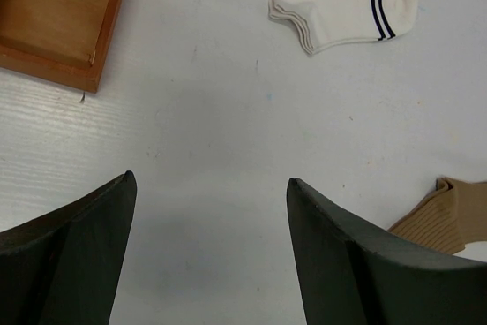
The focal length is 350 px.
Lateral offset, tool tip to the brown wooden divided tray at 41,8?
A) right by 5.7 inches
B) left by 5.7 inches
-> B
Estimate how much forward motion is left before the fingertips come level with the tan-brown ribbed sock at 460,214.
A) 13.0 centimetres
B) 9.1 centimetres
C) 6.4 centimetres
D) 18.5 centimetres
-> A
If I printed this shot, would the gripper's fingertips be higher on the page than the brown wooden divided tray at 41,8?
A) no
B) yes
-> A
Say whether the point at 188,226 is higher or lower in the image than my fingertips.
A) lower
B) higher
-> A
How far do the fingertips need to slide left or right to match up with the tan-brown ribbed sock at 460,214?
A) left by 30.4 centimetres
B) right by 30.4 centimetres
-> B
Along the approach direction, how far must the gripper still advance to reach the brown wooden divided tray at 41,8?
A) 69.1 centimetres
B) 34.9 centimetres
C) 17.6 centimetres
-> C
